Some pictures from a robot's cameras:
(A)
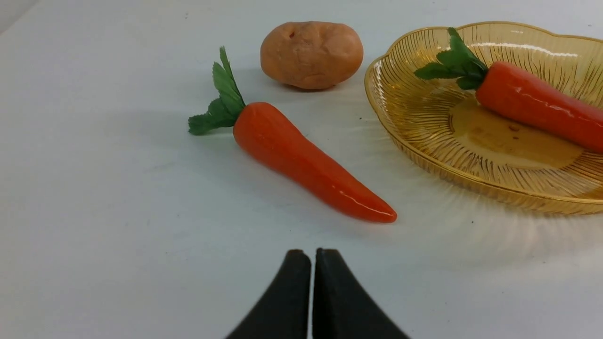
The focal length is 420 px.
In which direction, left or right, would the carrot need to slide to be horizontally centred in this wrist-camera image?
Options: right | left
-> left
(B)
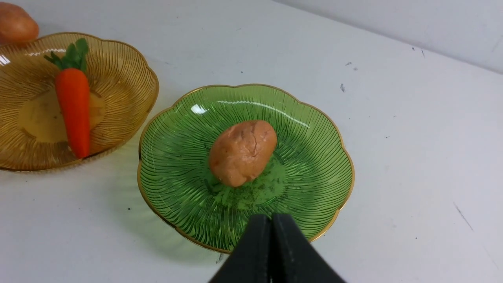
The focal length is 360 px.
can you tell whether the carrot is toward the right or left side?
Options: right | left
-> left
